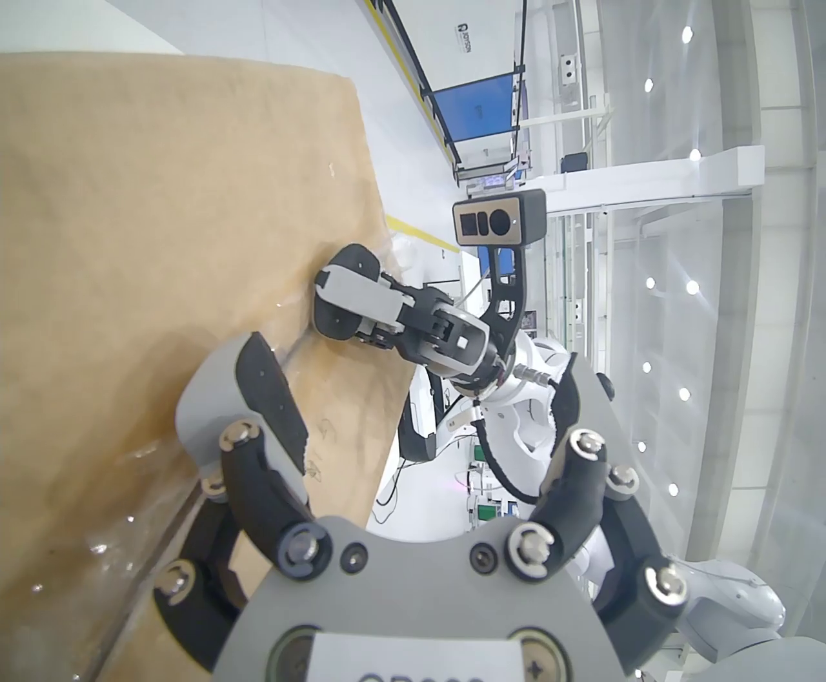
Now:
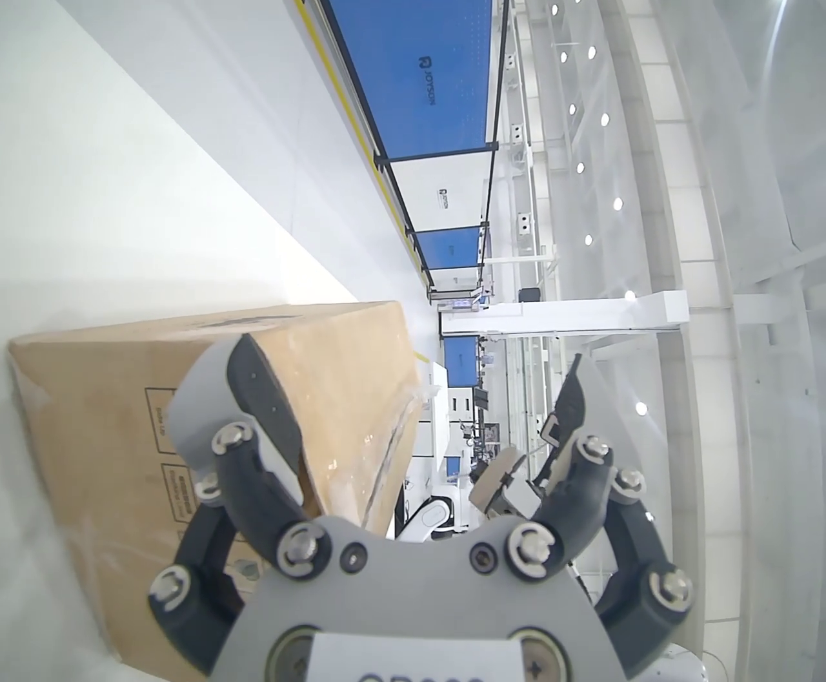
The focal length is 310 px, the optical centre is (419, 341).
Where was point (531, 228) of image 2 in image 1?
[577, 75]
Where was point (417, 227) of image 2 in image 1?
[434, 85]
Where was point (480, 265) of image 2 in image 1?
[515, 129]
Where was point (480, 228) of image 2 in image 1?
[513, 78]
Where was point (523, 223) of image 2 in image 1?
[567, 69]
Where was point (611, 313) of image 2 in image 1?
[671, 178]
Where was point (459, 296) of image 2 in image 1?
[490, 172]
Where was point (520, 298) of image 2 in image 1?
[563, 168]
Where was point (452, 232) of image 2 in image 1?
[478, 86]
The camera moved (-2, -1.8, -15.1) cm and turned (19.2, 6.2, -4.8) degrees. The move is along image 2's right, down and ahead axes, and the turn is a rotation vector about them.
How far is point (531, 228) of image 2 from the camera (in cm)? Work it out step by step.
Match in image 1: (577, 75)
Lens distortion: too large to triangulate
Depth ≈ 656.2 cm
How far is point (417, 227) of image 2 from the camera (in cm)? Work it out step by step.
Match in image 1: (434, 85)
Lens distortion: too large to triangulate
Depth ≈ 400.6 cm
